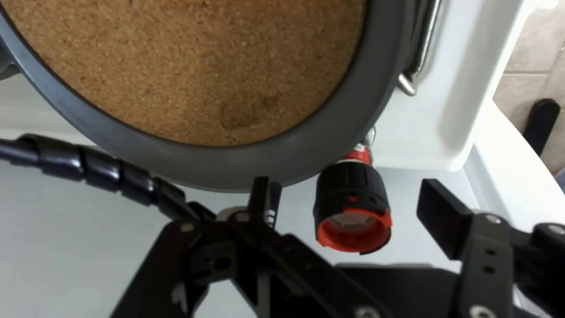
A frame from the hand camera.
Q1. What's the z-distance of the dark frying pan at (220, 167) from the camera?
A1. approximately 0.230m

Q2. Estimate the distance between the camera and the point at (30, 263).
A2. approximately 0.284m

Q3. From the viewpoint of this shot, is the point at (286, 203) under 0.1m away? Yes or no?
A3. no

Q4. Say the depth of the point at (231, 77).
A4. approximately 0.185m

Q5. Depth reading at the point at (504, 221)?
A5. approximately 0.120m

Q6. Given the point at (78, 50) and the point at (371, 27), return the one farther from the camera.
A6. the point at (78, 50)

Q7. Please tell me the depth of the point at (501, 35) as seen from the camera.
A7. approximately 0.207m

